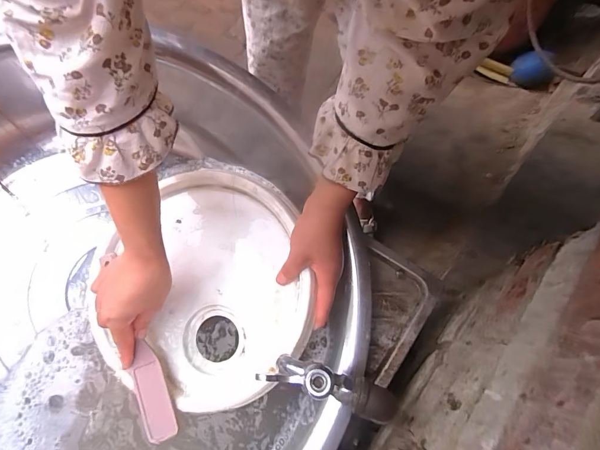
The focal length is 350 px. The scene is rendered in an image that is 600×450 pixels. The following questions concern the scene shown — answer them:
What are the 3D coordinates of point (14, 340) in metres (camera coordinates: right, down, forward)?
(-0.363, 0.146, 0.432)

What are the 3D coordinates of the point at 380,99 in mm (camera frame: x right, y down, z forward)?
(74, -117, 334)

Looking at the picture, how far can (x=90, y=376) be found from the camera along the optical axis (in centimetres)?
42.5

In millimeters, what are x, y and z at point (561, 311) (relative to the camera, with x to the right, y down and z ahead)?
(198, 66, 279)

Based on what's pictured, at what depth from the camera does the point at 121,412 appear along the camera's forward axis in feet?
1.354

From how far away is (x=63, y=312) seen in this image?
457mm

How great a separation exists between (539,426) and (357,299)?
0.242 meters

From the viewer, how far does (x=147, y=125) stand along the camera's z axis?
307 mm

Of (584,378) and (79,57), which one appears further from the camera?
(79,57)

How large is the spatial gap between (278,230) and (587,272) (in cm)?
30.7

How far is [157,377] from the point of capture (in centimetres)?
41.4

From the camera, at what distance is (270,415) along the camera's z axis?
42.2cm

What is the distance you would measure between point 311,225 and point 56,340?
359mm

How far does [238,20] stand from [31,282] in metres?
1.442

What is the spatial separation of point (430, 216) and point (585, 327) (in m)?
0.871

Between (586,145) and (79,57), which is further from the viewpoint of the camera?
(586,145)

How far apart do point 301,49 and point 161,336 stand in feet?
1.816

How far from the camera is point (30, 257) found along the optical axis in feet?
1.522

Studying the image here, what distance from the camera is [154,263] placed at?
1.192 ft

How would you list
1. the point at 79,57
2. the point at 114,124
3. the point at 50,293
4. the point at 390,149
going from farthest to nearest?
the point at 50,293 > the point at 390,149 > the point at 114,124 > the point at 79,57

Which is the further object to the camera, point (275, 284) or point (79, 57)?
point (275, 284)

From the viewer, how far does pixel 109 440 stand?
0.401 metres

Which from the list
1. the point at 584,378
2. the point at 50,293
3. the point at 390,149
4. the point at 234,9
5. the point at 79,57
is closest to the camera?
the point at 584,378
